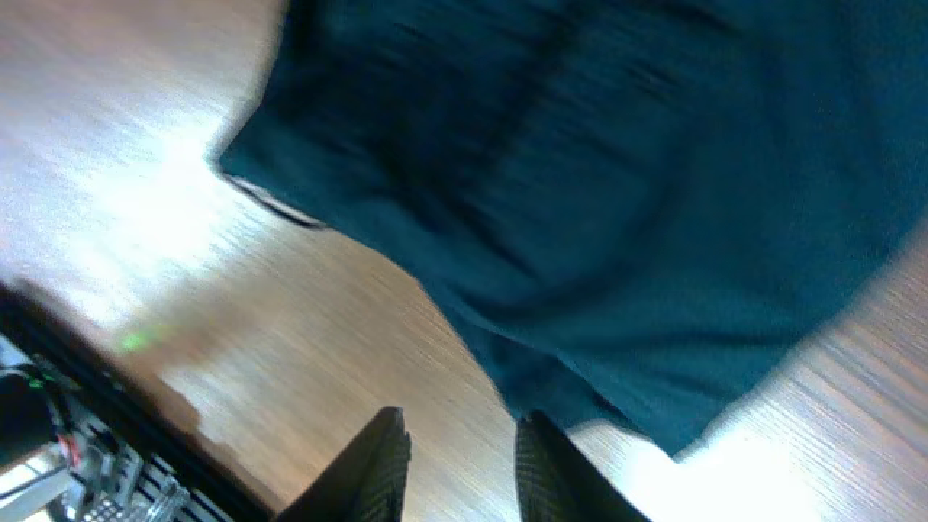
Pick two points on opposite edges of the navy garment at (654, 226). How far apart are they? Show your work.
Real size: about 26.1 cm
Opposite edges: (332, 226), (912, 226)
Size in the image = 912 - 332 = 580 px
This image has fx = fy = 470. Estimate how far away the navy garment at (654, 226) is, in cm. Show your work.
Distance = focal length * real size / size in the image = 470 * 26.1 / 580 = 21.1 cm
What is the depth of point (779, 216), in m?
0.198
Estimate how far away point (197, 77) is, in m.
0.274
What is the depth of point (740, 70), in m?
0.189
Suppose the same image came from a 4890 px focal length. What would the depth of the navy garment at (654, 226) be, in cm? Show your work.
Distance = focal length * real size / size in the image = 4890 * 26.1 / 580 = 220.1 cm
